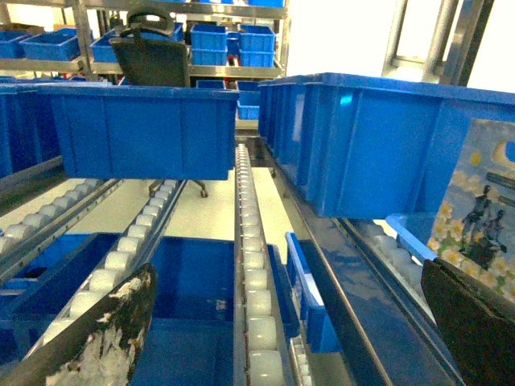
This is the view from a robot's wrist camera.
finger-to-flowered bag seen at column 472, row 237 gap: 261 mm
